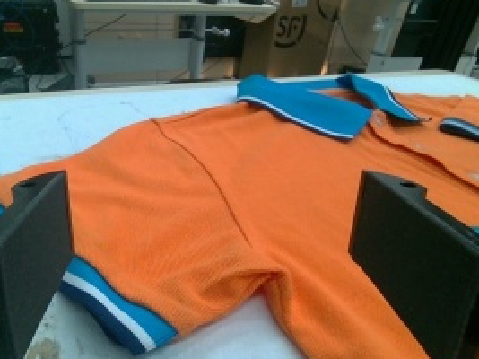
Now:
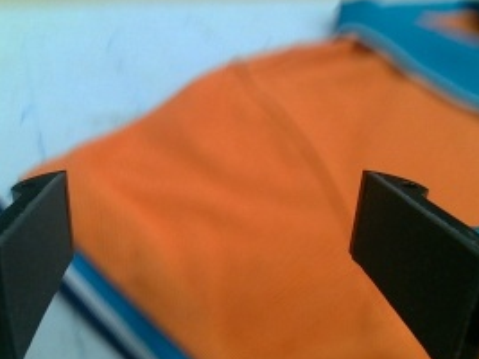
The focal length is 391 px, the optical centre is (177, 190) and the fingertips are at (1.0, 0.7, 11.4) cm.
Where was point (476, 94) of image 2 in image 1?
[339, 127]
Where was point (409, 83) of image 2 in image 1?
[286, 126]
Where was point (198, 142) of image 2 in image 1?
[117, 164]
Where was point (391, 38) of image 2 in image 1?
[271, 102]
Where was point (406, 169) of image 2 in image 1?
[282, 175]
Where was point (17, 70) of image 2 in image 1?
out of view
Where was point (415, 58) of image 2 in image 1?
[289, 112]
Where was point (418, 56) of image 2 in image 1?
[292, 110]
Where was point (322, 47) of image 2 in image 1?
[218, 109]
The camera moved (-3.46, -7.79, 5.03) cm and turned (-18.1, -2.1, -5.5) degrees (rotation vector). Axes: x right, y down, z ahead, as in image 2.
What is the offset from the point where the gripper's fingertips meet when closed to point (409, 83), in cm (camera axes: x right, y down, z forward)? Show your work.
Same point in image 1: (286, 126)
Lens distortion: small
Without the rotation = (286, 126) rotated by (18.1, 2.1, 5.5) degrees = (327, -1)
Parallax in y = -1 - 83 = -84 px
Pixels from centre = -1 - 190 = -191 px
Depth = (focal length · move down - pixels from centre · move ahead) / parallax = (391 · (-7.79) - (-191) · 5.03) / (-84) = (-3045.89 - (-960.73)) / (-84) = -2085.16 / (-84) = 24.8 cm
Right of the camera ≈ 14.8 cm
Down from the camera ≈ -6.9 cm
From the fingertips = (right, down, depth) - fingertips = (14.8, -6.9, 24.8) - (1.0, 0.7, 11.4) = (13.8, -7.6, 13.4) cm
If I closed now, would that point be between the fingertips? no
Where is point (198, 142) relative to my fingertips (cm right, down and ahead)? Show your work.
Same point in image 1: (117, 164)
Lens distortion: small
Without the rotation = (117, 164) rotated by (18.1, 2.1, 5.5) degrees = (137, 28)
Parallax in y = 28 - 142 = -114 px
Pixels from centre = 28 - 190 = -162 px
Depth = (focal length · move down - pixels from centre · move ahead) / parallax = (391 · (-7.79) - (-162) · 5.03) / (-114) = (-3045.89 - (-814.86)) / (-114) = -2231.03 / (-114) = 19.6 cm
Right of the camera = (x - centre x) · depth / focal length = (198 - 177) · 19.6 / 391 = 1.1 cm
Down from the camera = (y - centre y) · depth / focal length = (142 - 190) · 19.6 / 391 = -2.4 cm
From the fingertips = (right, down, depth) - fingertips = (1.1, -2.4, 19.6) - (1.0, 0.7, 11.4) = (0.1, -3.1, 8.2) cm
If I closed now, would that point be between the fingertips? no
